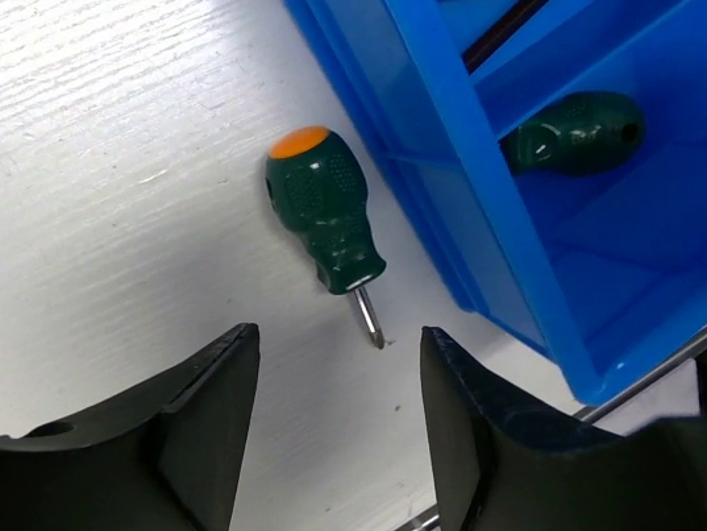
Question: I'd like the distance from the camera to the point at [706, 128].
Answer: 25.2 cm.

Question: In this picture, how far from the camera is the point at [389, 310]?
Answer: 22.8 cm.

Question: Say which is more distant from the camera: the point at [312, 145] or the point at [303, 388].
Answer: The point at [303, 388].

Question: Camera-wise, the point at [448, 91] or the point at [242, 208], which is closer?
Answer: The point at [448, 91].

